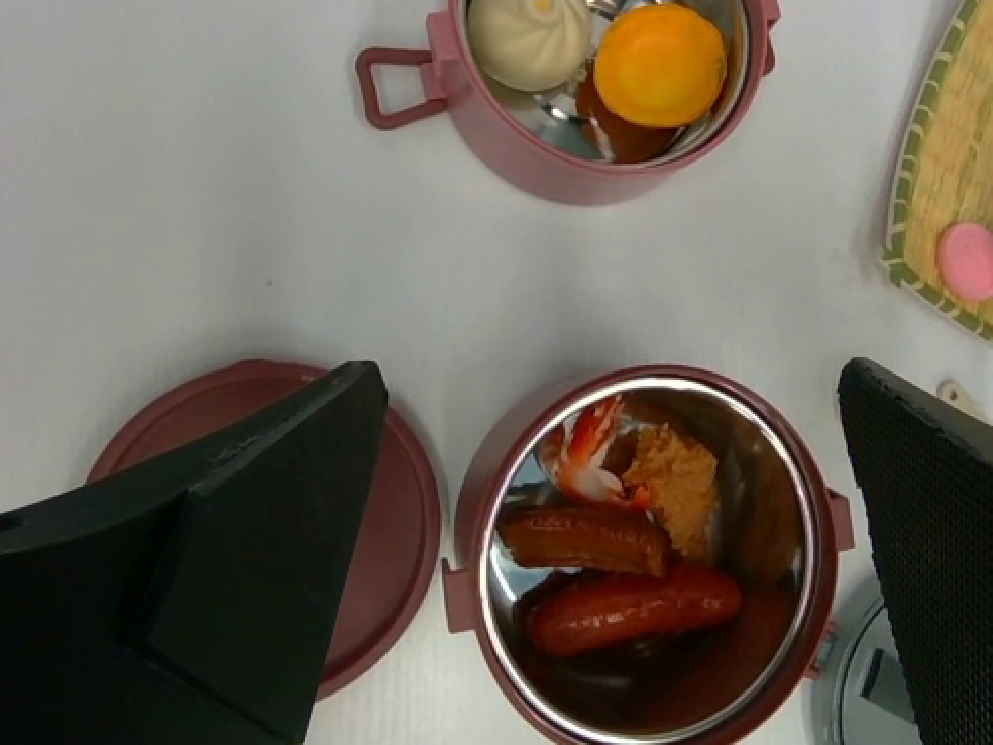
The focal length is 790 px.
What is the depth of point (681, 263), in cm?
40.6
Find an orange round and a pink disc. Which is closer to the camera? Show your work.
Orange round: at (658, 65), depth ≈ 36.7 cm
Pink disc: at (973, 267), depth ≈ 43.7 cm
Compare the depths: 36.7 < 43.7
Closer: orange round
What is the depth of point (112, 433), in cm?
32.6
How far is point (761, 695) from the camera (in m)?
0.30
